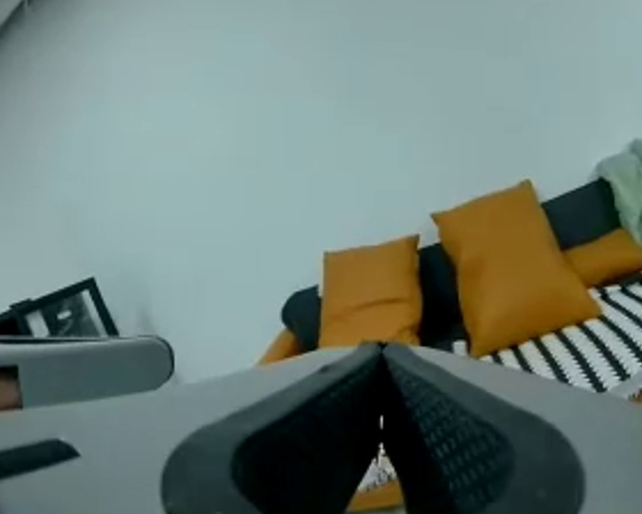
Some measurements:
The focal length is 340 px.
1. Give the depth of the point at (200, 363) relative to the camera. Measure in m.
1.82 metres
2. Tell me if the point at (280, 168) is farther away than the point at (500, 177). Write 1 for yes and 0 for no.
1
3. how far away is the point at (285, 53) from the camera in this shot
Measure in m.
1.24 metres
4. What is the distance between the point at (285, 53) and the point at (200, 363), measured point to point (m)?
1.54 metres
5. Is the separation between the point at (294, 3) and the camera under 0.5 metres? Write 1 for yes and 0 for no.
0
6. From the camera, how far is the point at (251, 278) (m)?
1.57 metres
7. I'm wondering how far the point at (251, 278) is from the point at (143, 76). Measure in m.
1.08 metres
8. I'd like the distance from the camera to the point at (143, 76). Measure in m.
1.45 metres
